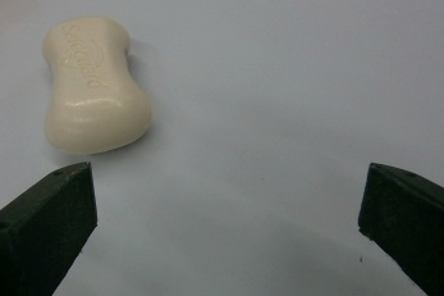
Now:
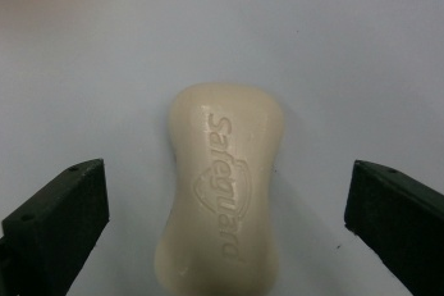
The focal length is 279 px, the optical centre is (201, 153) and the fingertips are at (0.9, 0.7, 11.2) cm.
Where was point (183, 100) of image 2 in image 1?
[46, 33]
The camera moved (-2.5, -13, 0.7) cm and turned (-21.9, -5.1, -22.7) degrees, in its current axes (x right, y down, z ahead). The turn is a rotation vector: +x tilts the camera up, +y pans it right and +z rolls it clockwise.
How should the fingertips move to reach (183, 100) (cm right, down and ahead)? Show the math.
In image 1: (46, 33)
Lens distortion: small
Corrected for the turn = (46, 33) rotated by (21.9, 5.1, 22.7) degrees = (129, -185)
Shift in y = -185 - 100 = -285 px
Pixels from centre = -185 - 153 = -338 px
Depth = (focal length · move down - pixels from centre · move ahead) / shift = (279 · (-13) - (-338) · 0.7) / (-285) = (-3627 - (-236.6)) / (-285) = -3390.4 / (-285) = 11.9 cm
Right of the camera = (x - centre x) · depth / focal length = (183 - 201) · 11.9 / 279 = -0.8 cm
Down from the camera = (y - centre y) · depth / focal length = (100 - 153) · 11.9 / 279 = -2.3 cm
Offset = (right, down, depth) - fingertips = (-0.8, -2.3, 11.9) - (0.9, 0.7, 11.2) = (-1.7, -3.0, 0.7) cm
Between the fingers? no
